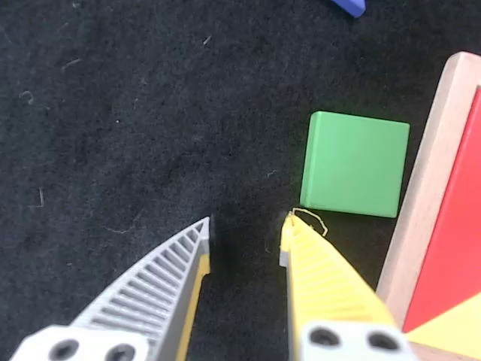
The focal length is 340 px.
Can you tell how far the green square seen at [355, 162] is from the camera?
A. 182 millimetres
B. 122 millimetres
C. 82 millimetres
-> B. 122 millimetres
Find the true width of the green square seen at [355, 162].
A. 35 millimetres
B. 8 millimetres
C. 16 millimetres
-> A. 35 millimetres
